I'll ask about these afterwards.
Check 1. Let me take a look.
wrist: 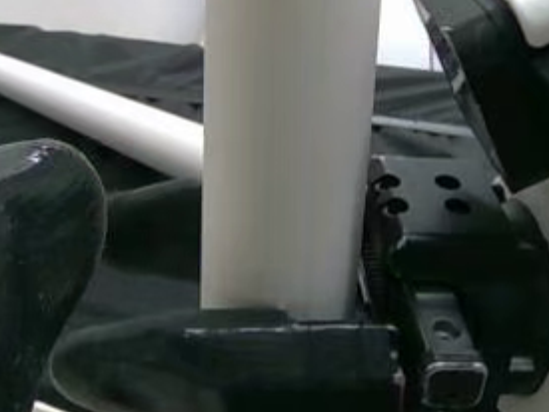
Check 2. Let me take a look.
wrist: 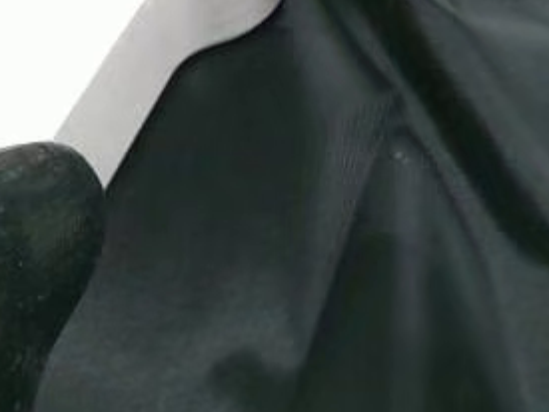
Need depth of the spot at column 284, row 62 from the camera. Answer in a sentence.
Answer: The camera is separated from the spot at column 284, row 62 by 203 millimeters.
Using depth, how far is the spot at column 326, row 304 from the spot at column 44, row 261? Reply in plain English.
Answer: Straight-line distance, the spot at column 326, row 304 to the spot at column 44, row 261: 87 millimeters.
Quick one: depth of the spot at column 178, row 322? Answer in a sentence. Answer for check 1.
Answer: From the lens, the spot at column 178, row 322 is about 169 millimeters away.
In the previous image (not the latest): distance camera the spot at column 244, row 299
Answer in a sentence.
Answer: The depth of the spot at column 244, row 299 is 177 millimeters.
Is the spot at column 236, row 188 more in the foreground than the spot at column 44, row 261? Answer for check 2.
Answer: Nope
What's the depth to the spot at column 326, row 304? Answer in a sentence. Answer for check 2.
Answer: The spot at column 326, row 304 is at a depth of 162 millimeters.
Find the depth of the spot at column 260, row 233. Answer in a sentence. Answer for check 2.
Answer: Seen from the camera, the spot at column 260, row 233 lies at a depth of 173 millimeters.
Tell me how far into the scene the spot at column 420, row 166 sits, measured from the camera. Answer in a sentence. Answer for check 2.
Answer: The estimated depth of the spot at column 420, row 166 from the camera is 180 millimeters.
